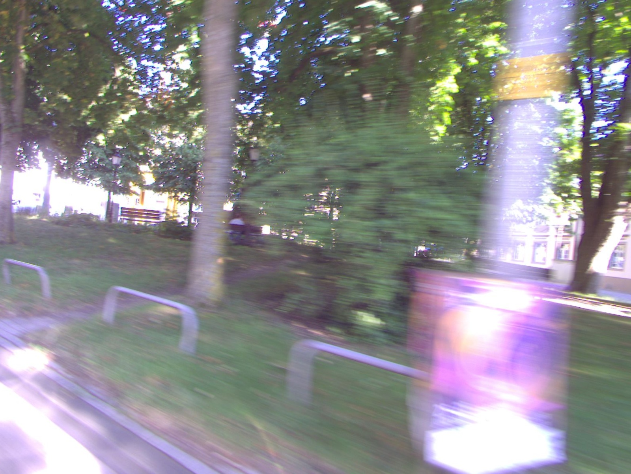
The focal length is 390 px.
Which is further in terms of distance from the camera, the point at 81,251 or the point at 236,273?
the point at 81,251

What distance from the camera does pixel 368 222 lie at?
419cm

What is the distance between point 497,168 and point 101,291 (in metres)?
6.23

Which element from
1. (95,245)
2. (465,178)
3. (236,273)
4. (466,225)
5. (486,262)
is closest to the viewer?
(466,225)

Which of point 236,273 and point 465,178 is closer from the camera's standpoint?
point 465,178

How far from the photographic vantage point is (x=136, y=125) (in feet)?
52.0

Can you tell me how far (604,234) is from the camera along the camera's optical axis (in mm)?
14230

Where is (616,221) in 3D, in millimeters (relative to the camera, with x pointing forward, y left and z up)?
(13916, -10962, 529)

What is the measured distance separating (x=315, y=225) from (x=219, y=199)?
1821 mm

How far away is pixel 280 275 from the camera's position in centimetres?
917

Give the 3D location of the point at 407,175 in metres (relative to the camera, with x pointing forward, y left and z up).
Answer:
(4.78, -1.14, 0.72)

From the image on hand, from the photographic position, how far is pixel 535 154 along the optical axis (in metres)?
1.96

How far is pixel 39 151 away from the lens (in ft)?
64.9

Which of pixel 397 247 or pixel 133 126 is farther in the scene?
pixel 133 126

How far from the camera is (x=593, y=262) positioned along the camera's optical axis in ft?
47.5

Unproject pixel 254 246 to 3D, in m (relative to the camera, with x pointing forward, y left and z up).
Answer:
(14.75, 2.31, -0.36)

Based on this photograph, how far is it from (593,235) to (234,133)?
15.0 meters

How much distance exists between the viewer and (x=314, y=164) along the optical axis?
5.26 m

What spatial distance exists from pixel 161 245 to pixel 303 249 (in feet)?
28.1

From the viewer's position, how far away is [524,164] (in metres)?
1.96

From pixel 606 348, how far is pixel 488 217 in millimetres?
2373

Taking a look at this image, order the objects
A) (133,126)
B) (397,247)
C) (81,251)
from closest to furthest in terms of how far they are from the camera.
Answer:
(397,247) < (81,251) < (133,126)

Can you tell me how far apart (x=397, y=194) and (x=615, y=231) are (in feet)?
45.5
